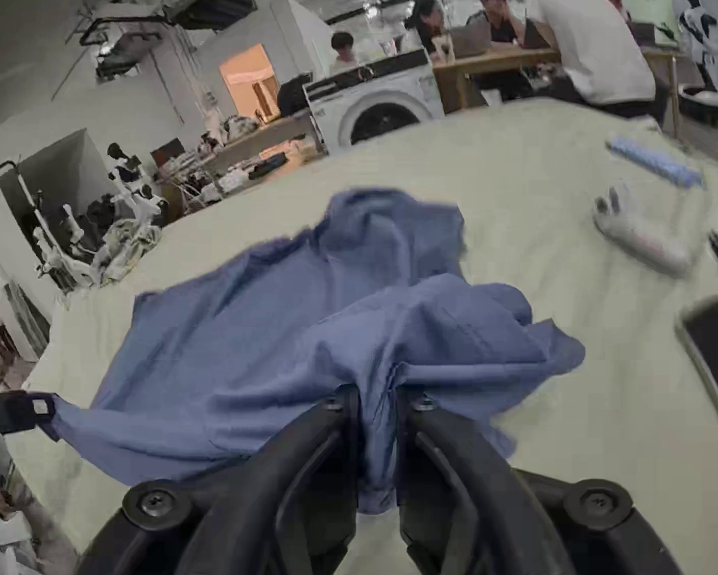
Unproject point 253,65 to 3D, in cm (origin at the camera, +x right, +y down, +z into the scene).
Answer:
(-234.2, -461.1, 468.5)

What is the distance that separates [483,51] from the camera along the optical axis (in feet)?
3.865

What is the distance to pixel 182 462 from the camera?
18.4 centimetres

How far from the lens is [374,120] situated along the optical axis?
3.942 ft

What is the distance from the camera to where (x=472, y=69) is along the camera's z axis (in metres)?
0.963

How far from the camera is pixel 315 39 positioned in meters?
4.928

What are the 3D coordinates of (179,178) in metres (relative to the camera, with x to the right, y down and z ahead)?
(-2.944, -1.687, 3.922)

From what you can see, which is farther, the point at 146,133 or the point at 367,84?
the point at 146,133

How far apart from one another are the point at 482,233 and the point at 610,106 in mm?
1079

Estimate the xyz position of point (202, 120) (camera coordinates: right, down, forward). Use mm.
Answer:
(-3280, -3326, 4768)

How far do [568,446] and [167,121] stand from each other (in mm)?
6865

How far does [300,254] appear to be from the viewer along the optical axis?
16.82 inches

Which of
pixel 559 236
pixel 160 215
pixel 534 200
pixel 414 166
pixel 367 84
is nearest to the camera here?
pixel 559 236

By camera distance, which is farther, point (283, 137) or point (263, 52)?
point (263, 52)

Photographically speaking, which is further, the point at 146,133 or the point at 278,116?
the point at 146,133

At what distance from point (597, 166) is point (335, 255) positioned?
17.28 inches

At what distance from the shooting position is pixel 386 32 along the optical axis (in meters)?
5.466

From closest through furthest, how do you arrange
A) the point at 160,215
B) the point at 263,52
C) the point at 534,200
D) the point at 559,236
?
the point at 559,236 → the point at 534,200 → the point at 160,215 → the point at 263,52

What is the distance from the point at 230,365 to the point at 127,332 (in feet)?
1.108

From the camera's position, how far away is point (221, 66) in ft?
15.242

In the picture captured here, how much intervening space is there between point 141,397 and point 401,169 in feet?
1.981

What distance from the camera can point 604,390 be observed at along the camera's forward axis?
0.147 m

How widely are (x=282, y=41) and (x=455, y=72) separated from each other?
5.588m
